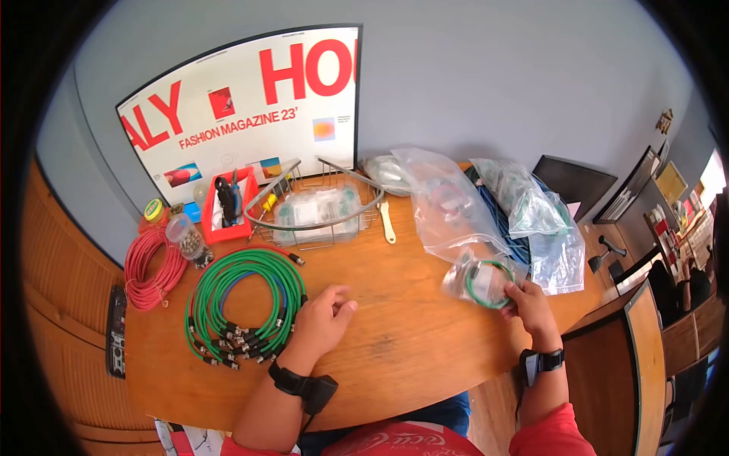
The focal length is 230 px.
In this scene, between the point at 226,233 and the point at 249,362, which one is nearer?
the point at 249,362

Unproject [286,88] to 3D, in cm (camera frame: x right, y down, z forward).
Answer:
(-17.8, -31.9, 36.8)

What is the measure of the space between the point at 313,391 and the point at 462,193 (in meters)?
0.54

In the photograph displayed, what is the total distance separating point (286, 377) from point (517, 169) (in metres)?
0.69

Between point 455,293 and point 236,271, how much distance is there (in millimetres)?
451

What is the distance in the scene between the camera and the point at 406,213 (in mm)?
544

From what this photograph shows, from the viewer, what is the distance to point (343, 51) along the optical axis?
33.2cm

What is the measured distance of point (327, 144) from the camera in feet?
1.70

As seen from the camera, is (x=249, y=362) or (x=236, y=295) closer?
(x=249, y=362)

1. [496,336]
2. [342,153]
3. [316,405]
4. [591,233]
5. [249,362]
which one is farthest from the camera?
[591,233]

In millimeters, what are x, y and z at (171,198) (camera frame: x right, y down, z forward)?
(-582, -136, 465)

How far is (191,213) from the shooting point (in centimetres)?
50.8

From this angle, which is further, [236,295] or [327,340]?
[236,295]

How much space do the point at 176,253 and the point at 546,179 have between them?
136.4cm

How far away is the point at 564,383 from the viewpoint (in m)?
0.26

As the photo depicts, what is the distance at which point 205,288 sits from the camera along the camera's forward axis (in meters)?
0.40

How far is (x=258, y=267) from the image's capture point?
0.44 meters

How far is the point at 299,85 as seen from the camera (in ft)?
1.21

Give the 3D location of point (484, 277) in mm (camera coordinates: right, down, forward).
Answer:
(223, 64, 435)

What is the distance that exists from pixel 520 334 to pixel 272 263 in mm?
536

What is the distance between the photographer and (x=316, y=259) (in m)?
0.47

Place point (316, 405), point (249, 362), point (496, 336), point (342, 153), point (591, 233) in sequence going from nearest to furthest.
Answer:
point (316, 405), point (249, 362), point (496, 336), point (342, 153), point (591, 233)

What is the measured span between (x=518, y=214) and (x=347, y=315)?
0.42 meters
